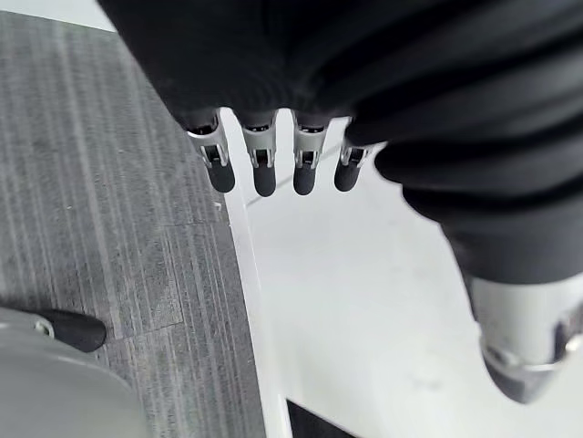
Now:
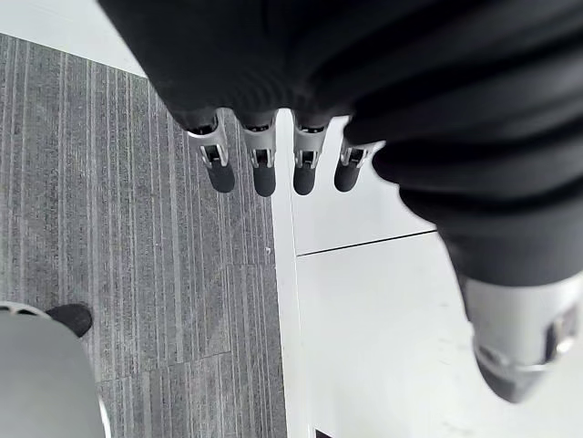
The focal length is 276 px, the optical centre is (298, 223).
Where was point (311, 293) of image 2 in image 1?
[265, 246]
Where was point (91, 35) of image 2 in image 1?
out of view
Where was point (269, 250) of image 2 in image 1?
[219, 206]
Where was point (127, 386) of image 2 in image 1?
hidden
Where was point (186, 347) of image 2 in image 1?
[124, 321]
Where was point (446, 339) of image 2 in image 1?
[398, 271]
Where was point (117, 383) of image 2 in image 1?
hidden
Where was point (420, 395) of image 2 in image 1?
[377, 346]
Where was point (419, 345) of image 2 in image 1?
[370, 284]
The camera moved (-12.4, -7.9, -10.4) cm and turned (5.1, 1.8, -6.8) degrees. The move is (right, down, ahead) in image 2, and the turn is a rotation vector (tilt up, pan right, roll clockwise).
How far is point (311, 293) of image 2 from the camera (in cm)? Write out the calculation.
Match in image 1: (265, 246)
Lens distortion: small
Corrected for the turn = (265, 246) rotated by (-5.1, -1.8, 6.8) degrees = (252, 266)
Parallax in x = 252 - 311 = -59 px
Pixels from centre = 252 - 298 = -46 px
Depth = (focal length * move right - pixels from centre * move ahead) / parallax = (276 * (-12.4) - (-46) * (-10.4)) / (-59) = (-3422.4 - 478.4) / (-59) = -3900.8 / (-59) = 66.1 cm
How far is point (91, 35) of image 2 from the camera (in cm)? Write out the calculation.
Match in image 1: out of view, so can't triangulate
Depth by eye ≈ 50.4 cm
